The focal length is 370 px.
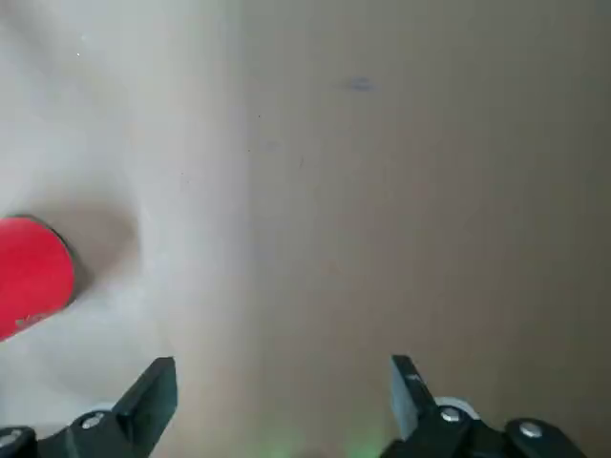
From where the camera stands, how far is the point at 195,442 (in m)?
0.699

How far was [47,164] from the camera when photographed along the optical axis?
61.7cm

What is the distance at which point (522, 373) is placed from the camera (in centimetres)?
63.8

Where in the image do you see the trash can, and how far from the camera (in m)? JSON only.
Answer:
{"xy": [33, 271], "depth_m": 0.554}

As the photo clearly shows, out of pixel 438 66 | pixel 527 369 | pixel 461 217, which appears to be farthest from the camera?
pixel 527 369

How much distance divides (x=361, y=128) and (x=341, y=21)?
0.529 feet

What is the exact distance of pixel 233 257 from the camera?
629 mm

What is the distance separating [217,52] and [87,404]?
680 millimetres

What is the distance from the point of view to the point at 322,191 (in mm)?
601

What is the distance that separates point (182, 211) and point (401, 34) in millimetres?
443

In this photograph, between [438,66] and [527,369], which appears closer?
[438,66]

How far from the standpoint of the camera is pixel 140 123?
598 millimetres

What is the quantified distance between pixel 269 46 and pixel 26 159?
0.450 m

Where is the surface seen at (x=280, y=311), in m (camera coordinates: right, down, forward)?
(-0.046, 0.140, 0.641)

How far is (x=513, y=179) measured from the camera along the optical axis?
582 millimetres

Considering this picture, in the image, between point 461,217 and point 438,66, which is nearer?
point 438,66

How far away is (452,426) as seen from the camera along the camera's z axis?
9.6 cm

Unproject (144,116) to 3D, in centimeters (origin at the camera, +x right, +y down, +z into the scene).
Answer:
(-26.3, -18.4, 59.5)
